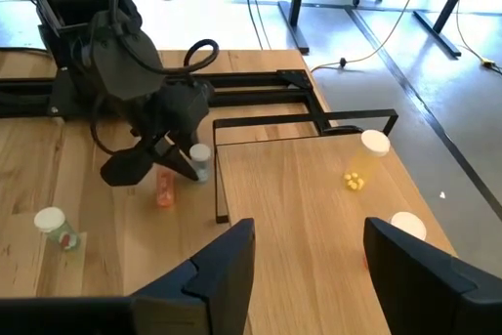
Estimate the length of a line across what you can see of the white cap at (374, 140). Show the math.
Real size ≈ 2.7 cm
Edges: (365, 131), (387, 153)
Size in the image = √((387 − 365)² + (153 − 131)²) = 31 px
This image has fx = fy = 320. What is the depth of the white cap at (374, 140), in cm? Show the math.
Depth = focal length × real size ÷ size in the image = 320 × 2.7 ÷ 31 = 27.9 cm
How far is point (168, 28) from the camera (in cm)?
222.2
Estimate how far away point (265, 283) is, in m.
0.244
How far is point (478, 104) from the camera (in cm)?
230.3
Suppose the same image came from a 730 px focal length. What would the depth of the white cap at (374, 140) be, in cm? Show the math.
Depth = focal length × real size ÷ size in the image = 730 × 2.7 ÷ 31 = 63.6 cm
